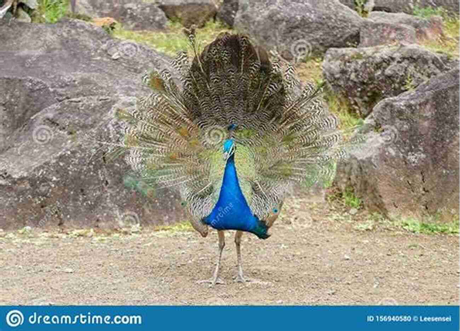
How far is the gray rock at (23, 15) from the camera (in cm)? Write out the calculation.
Edge pixels: (15, 18), (31, 18)
Actual size ≈ 18.7 cm
Apparent size = 31 − 15 = 16 px
Focal length ≈ 950 px
Depth = focal length × actual size / apparent size = 950 × 18.7 / 16 = 1110.3 cm
